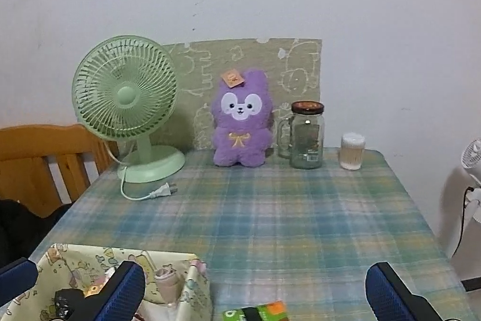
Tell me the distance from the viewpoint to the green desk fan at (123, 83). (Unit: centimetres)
48.3 cm

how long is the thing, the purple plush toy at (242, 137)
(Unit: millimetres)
183 mm

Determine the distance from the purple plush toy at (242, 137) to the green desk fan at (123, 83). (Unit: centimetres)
28.0 cm

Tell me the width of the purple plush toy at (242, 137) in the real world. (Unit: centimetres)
12.7 cm

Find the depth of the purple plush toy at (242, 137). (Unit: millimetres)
641 mm

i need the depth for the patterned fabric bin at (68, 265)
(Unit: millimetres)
309 mm

